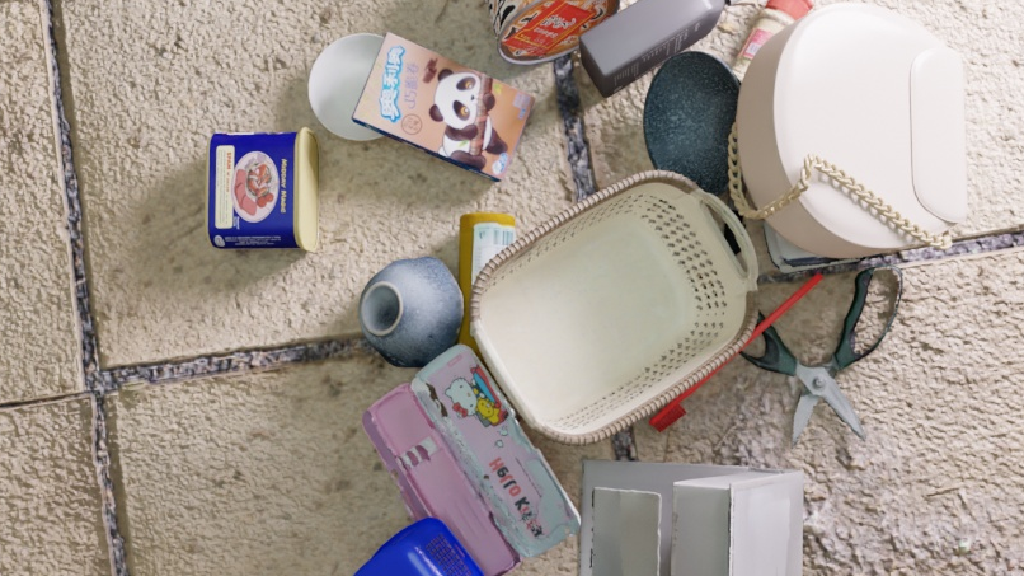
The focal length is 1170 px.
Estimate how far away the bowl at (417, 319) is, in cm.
107.7
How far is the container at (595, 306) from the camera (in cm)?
102.1
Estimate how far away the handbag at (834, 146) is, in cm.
99.8
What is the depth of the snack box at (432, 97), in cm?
109.7
